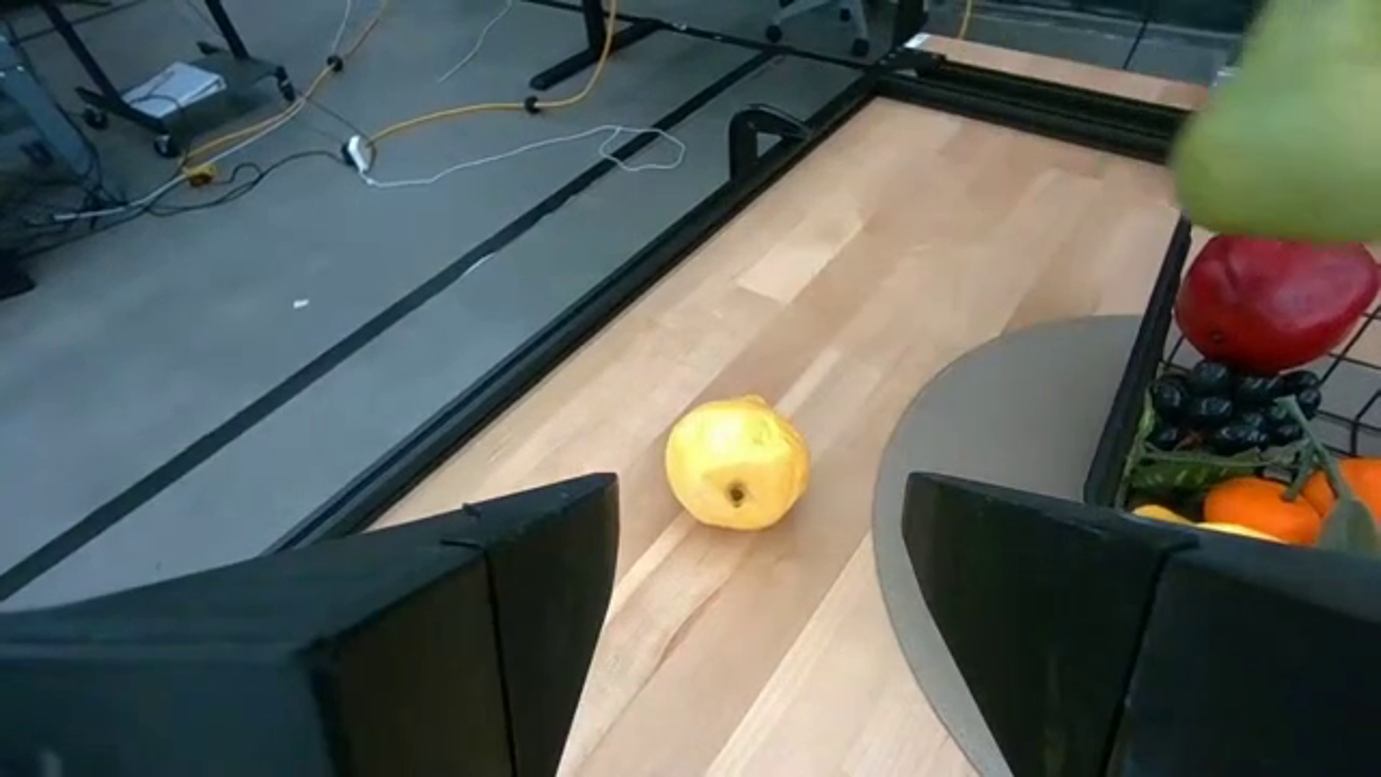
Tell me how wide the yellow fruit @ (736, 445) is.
I'd estimate 0.083 m.

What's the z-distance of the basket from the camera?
The basket sits about 0.446 m away.

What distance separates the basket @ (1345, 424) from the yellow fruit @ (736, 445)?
Roughly 0.400 m.

